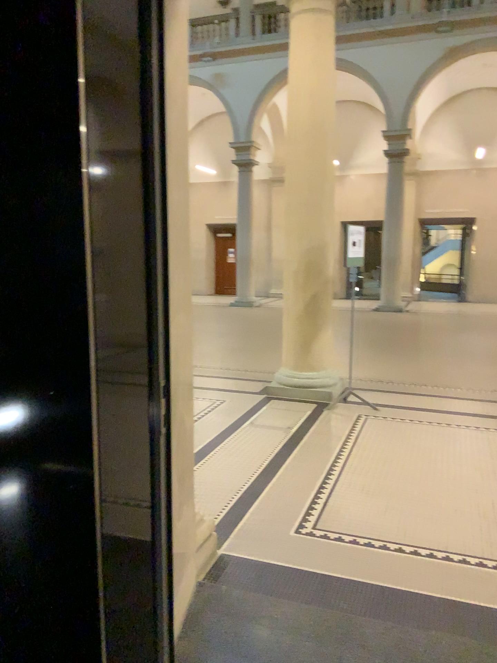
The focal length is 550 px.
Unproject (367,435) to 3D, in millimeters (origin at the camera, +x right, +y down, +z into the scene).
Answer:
(1010, 932, 4625)

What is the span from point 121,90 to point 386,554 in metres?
2.45

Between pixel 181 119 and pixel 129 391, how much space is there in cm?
113

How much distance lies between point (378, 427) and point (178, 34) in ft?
12.1

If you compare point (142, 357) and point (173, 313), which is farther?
point (173, 313)

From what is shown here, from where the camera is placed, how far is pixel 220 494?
3.49 meters

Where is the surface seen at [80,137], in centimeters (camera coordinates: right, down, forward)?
(-43, -48, 142)

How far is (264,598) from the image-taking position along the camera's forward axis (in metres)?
2.46

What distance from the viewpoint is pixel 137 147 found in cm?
170

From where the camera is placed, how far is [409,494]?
3.50 metres

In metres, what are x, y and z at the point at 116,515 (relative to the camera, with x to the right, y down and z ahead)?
(-0.72, 1.05, 3.03)

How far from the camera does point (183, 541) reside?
233cm

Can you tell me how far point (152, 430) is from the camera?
6.03ft

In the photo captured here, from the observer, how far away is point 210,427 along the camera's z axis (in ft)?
15.9

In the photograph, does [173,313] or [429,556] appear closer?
[173,313]

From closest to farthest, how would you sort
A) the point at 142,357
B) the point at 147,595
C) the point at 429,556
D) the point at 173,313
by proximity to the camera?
the point at 142,357 < the point at 147,595 < the point at 173,313 < the point at 429,556

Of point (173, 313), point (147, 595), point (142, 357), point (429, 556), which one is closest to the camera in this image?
point (142, 357)

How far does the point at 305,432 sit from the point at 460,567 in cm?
210

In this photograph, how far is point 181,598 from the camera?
7.71ft

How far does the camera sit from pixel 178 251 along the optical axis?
2.23m

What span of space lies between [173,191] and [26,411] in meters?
1.04

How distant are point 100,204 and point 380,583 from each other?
2.12 m
